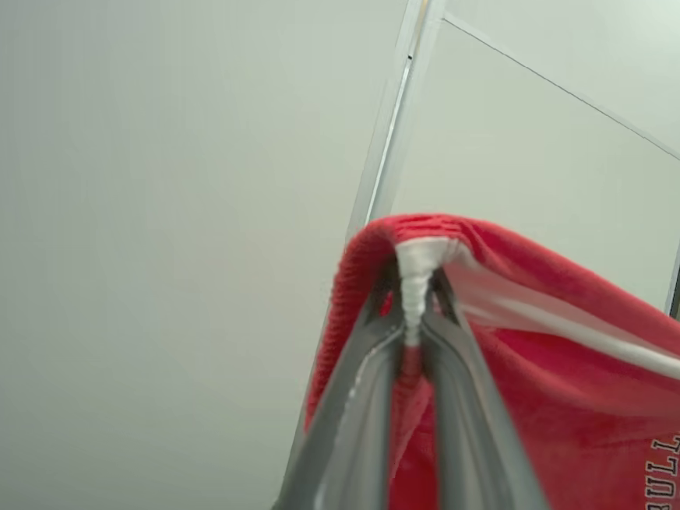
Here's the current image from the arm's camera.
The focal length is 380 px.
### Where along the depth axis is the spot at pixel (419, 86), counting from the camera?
The depth is 762 mm.

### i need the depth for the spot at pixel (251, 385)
About 700 mm from the camera.

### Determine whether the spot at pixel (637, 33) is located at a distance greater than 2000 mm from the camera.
no

